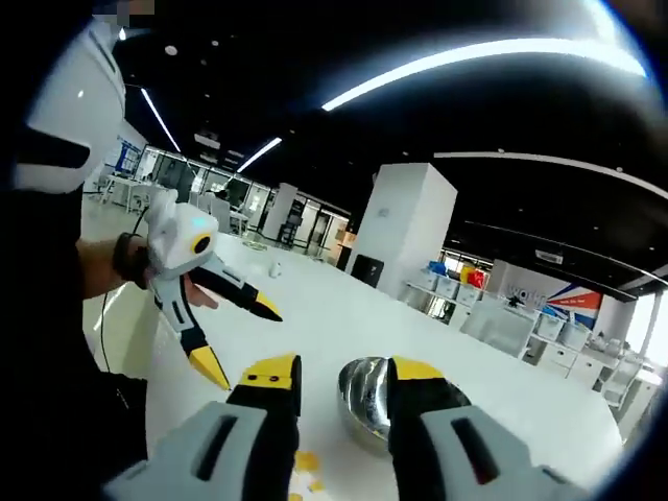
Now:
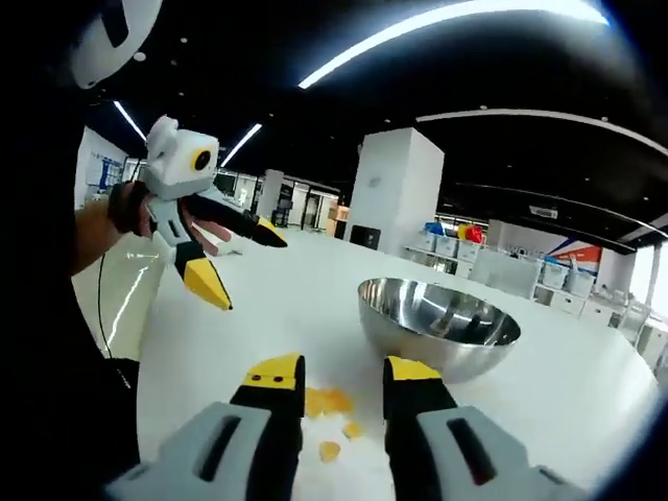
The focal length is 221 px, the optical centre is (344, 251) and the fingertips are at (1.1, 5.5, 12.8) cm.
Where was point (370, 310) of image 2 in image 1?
[346, 396]
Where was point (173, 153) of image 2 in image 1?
[174, 238]
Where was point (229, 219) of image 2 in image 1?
[228, 290]
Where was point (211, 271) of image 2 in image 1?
[212, 358]
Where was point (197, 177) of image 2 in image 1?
[198, 257]
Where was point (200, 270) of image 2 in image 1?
[202, 358]
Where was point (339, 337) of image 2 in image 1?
[322, 405]
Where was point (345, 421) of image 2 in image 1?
[311, 479]
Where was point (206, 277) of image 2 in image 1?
[207, 363]
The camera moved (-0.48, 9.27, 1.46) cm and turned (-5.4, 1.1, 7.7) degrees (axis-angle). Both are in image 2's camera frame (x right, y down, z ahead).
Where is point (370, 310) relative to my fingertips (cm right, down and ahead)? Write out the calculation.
Match in image 1: (346, 396)
Lens distortion: too large to triangulate
Estimated depth ≈ 18.9 cm
Right of the camera ≈ 2.3 cm
Down from the camera ≈ 5.2 cm
Offset = (right, down, depth) - fingertips = (2.3, 5.2, 18.9) - (1.1, 5.5, 12.8) = (1.2, -0.3, 6.1) cm
Is that point where the fingertips would close? no
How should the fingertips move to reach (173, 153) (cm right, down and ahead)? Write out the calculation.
Match in image 1: (174, 238)
Lens distortion: too large to triangulate
Estimated depth ≈ 15.1 cm
Right of the camera ≈ -16.6 cm
Down from the camera ≈ -9.5 cm
Offset = (right, down, depth) - fingertips = (-16.6, -9.5, 15.1) - (1.1, 5.5, 12.8) = (-17.7, -15.0, 2.3) cm
Is that point where the fingertips would close? no
